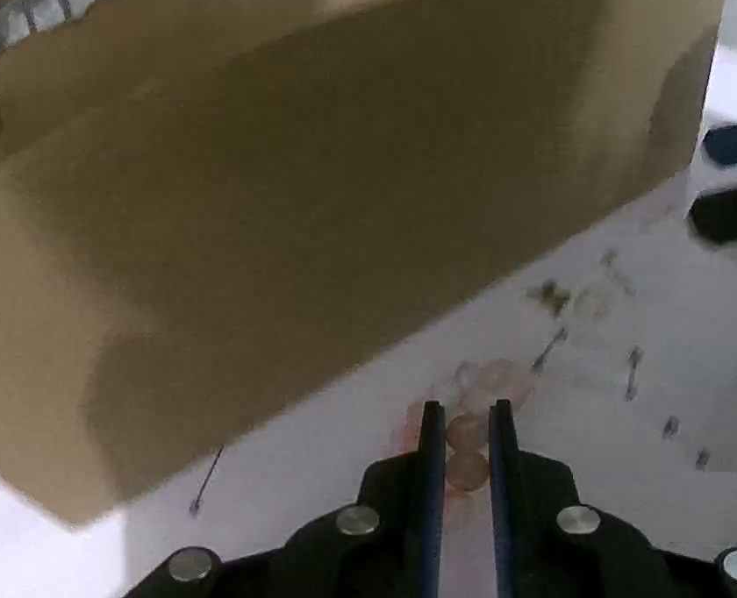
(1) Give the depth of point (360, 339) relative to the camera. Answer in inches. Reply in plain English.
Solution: Point (360, 339) lies at roughly 6.7 in from the camera.
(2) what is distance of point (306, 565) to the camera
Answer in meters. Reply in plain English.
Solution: Point (306, 565) lies at roughly 0.069 m from the camera.
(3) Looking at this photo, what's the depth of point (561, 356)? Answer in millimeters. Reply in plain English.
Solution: Point (561, 356) lies at roughly 168 mm from the camera.
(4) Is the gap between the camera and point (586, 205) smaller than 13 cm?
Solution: No
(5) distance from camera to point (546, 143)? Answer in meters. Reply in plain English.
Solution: Point (546, 143) appears at a camera distance of 0.155 m.
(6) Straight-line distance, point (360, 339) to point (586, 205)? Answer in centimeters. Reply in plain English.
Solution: distance from point (360, 339) to point (586, 205) is roughly 9.9 cm
